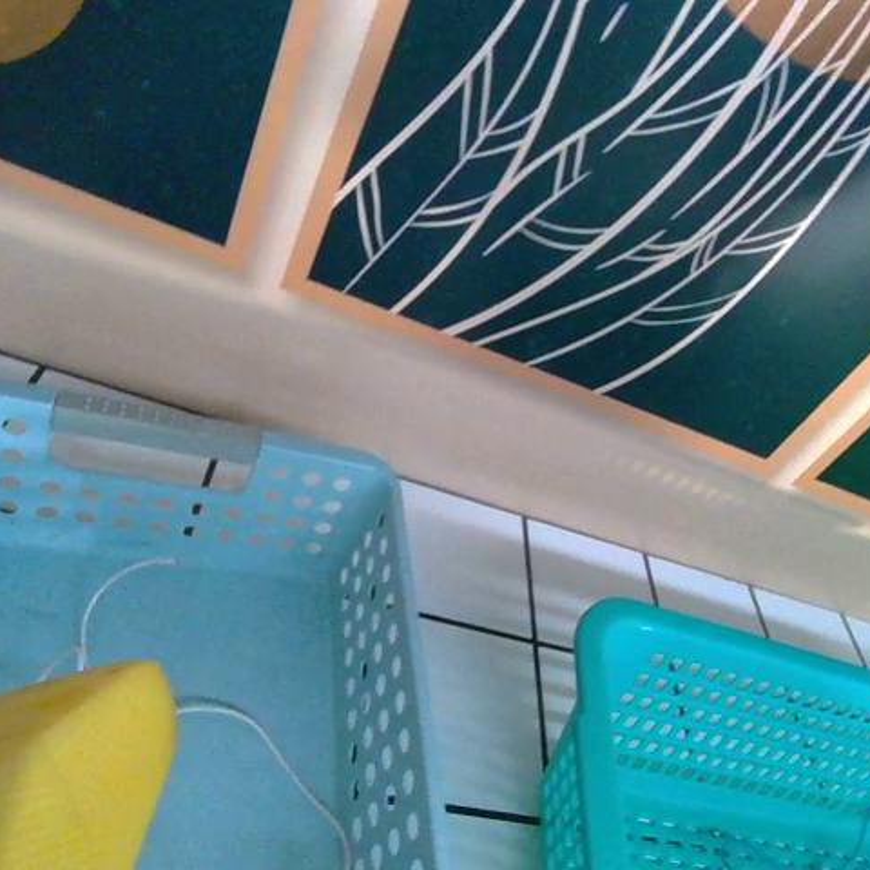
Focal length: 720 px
<question>Could you tell me the side and height adjustment to line the gripper up with the teal basket at (718, 751), in meters? Round it.</question>
<answer>Right by 0.10 m; down by 0.24 m.</answer>
<question>How far does the hand have to reach forward to get level with the teal basket at (718, 751), in meters? Round it.</question>
<answer>About 0.19 m.</answer>
<question>Along the direction of approach, how far does the light blue basket at (283, 611) lie ahead of the tips, in meters? Round it.</question>
<answer>About 0.21 m.</answer>
<question>How far is the light blue basket at (283, 611) displaced sideways from the gripper fingers, in meters? Round it.</question>
<answer>Left by 0.12 m.</answer>
